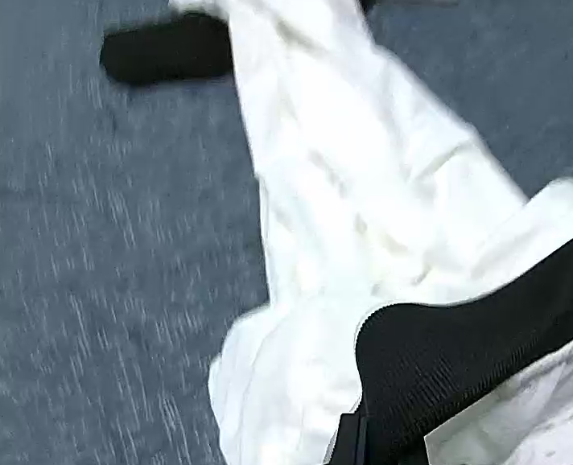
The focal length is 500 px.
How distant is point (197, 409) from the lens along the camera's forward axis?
0.840ft

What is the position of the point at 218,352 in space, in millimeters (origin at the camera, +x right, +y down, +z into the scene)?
(-40, 67, 273)

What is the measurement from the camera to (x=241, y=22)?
0.36 m

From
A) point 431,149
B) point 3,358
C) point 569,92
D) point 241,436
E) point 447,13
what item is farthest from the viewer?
point 447,13

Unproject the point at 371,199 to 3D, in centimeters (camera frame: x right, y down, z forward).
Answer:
(5.3, -2.1, 30.7)

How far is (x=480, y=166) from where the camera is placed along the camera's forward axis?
32.9 centimetres

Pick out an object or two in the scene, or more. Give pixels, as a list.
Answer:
- black ribbed waistband [536,297]

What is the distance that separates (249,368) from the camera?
254 mm

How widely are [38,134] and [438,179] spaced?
12.80 inches

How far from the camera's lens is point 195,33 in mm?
387

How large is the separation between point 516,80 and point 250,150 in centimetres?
24.2

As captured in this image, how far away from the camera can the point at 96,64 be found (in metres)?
0.42

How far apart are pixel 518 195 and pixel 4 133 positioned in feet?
1.40

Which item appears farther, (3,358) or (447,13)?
(447,13)

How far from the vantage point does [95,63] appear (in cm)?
42.6

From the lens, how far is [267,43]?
1.176 feet

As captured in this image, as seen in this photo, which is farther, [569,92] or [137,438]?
[569,92]

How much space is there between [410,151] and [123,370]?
0.23 m
